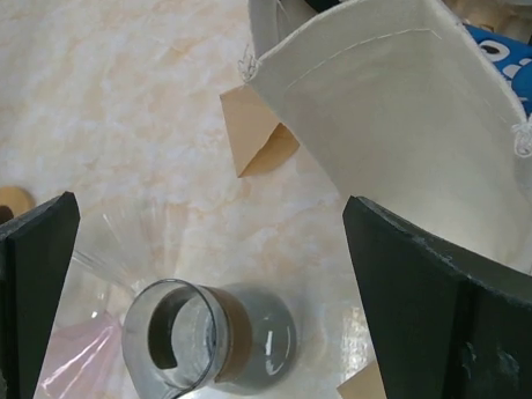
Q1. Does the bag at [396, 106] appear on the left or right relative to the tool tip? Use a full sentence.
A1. To center on the bag at [396, 106], the arm must translate right.

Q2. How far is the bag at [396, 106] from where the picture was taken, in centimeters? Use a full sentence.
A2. The bag at [396, 106] has a depth from the camera of 23.0cm.

